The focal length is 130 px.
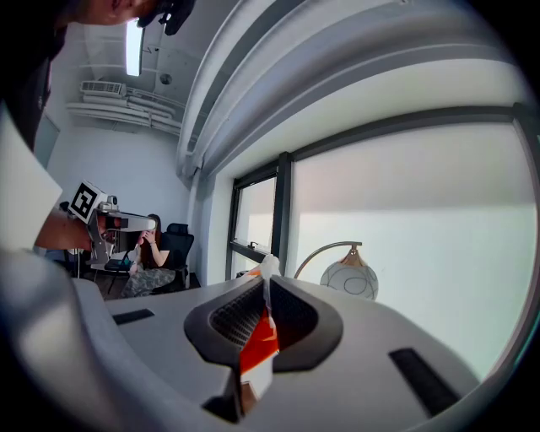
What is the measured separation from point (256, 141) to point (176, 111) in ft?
7.322

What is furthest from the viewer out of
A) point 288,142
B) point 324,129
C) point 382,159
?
point 288,142

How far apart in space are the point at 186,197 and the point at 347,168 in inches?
101.30

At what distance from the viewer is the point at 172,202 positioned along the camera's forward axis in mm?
2034

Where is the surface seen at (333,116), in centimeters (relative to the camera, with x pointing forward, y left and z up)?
(54.4, -34.9, 53.1)

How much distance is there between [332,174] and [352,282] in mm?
726

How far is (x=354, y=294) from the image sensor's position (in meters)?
0.189

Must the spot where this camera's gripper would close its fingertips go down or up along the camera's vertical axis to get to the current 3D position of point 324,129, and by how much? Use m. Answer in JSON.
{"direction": "up", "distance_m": 0.578}

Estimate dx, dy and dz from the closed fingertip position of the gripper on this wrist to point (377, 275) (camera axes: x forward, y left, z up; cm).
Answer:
(37.9, -54.7, -24.7)

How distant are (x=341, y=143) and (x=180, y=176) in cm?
260.2

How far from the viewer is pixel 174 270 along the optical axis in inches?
47.44

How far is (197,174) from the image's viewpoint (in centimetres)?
191.5

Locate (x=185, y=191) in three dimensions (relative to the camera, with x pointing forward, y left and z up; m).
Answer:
(2.186, 1.615, 0.450)

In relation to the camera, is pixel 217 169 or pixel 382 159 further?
pixel 217 169

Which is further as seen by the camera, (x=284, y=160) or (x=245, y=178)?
(x=245, y=178)

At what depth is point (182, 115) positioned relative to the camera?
5.677 ft

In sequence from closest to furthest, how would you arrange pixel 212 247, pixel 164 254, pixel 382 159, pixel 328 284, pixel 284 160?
pixel 328 284, pixel 382 159, pixel 284 160, pixel 164 254, pixel 212 247

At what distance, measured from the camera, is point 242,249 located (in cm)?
140.5

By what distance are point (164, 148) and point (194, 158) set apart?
1211 millimetres

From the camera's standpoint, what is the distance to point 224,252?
163.4 centimetres

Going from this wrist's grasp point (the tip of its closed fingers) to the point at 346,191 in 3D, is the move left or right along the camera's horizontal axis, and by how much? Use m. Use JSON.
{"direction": "right", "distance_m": 0.462}

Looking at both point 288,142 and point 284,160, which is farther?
point 284,160

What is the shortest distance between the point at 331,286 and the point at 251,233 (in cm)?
119.4

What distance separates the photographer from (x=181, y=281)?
1.308 metres

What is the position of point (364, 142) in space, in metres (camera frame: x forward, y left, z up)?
(0.594, -0.566, 0.435)

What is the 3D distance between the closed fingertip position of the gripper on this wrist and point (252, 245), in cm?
125.8

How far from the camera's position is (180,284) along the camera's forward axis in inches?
51.13
